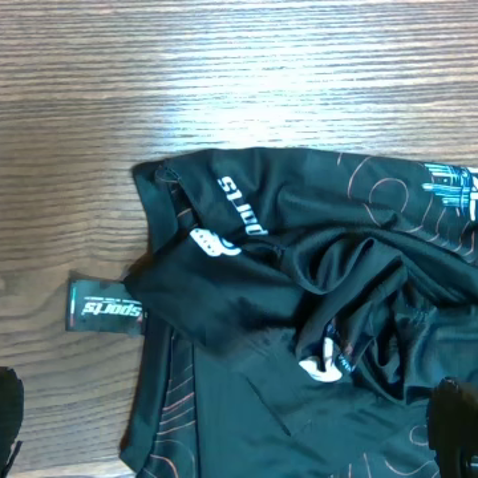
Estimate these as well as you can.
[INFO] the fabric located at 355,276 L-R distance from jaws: right 7.4 centimetres
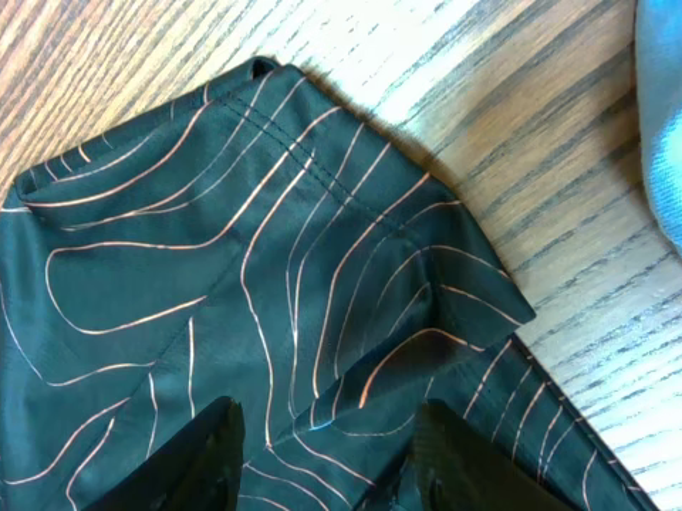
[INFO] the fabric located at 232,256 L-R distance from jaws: left 3.1 centimetres
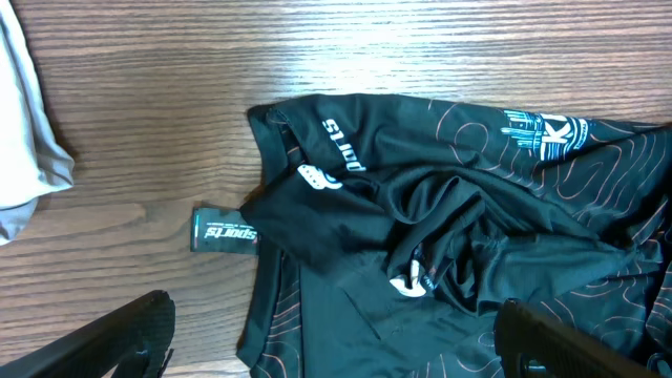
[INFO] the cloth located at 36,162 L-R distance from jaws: left 15.0 centimetres
